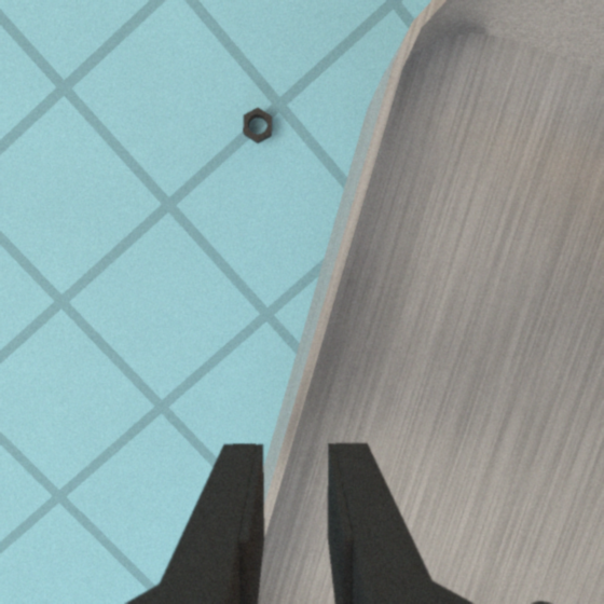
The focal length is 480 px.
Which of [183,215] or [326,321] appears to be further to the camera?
[183,215]

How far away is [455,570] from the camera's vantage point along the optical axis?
0.185 m

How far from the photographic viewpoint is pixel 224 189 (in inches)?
6.67

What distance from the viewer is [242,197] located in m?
0.170

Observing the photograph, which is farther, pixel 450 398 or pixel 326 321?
pixel 450 398

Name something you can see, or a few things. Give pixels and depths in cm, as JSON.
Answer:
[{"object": "tray", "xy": [463, 314], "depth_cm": 17.4}, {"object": "nut", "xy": [252, 115], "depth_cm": 16.3}]

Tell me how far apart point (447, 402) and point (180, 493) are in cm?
10.5

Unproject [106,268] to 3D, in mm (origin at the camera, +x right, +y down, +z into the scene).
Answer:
(-69, -12, 171)

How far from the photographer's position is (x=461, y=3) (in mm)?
137

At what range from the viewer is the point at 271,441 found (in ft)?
0.589

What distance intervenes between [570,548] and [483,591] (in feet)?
0.121

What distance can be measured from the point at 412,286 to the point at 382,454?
0.207 ft

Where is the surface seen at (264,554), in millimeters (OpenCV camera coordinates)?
(-14, 95, 182)

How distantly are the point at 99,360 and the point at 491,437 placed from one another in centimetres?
14.6

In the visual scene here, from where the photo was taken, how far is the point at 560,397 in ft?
0.586

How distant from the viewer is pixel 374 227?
0.556 ft

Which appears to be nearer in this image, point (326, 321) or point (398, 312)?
point (326, 321)

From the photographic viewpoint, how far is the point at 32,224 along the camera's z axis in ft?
0.554
